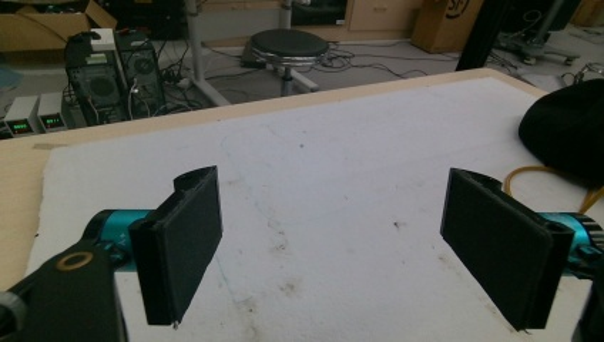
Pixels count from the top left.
Prompt: Work out how far the hat at [570, 128] is from the surface at [341, 16].
Response: about 266.9 cm

Prompt: Find the difference in distance from the camera, the hat at [570, 128] versus the surface at [523, 228].
Response: about 31.9 cm

Prompt: Judging by depth only, is the surface at [524, 244] nearer to the viewer than the surface at [497, 312]? Return a boolean.
Response: true

Prompt: Tell me the distance from the camera to the surface at [526, 301].
Response: about 6.9 cm

Prompt: depth from camera for the surface at [341, 16]
Response: about 271.3 cm

Prompt: How far away from the viewer does the surface at [107, 214] sit?
Response: about 8.0 cm

Prompt: quick q: the surface at [452, 44] under 200 cm from the cam? Return a boolean.
Response: false

